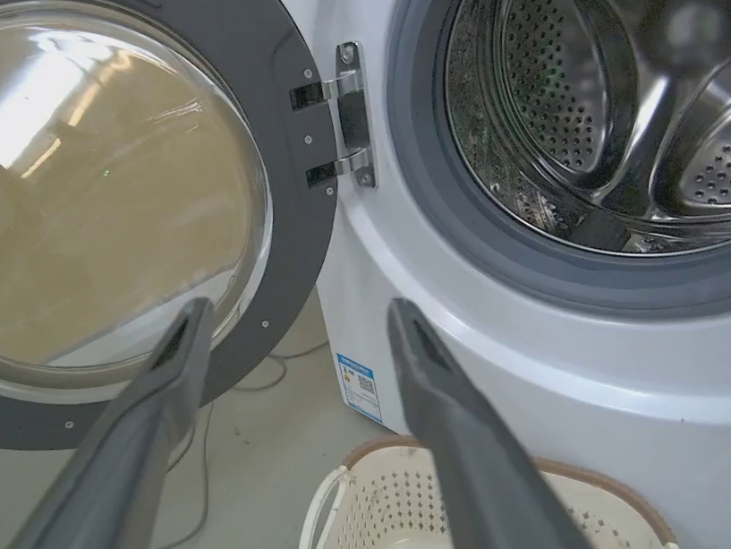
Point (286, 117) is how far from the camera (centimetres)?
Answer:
Around 39.0 centimetres
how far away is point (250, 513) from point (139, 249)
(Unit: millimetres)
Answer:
Around 447 millimetres
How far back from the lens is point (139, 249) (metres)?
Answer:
Around 0.343 metres
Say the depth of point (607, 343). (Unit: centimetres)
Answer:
Around 40.1 centimetres
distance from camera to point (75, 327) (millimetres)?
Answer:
Around 335 millimetres
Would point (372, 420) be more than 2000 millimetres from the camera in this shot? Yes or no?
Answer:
No
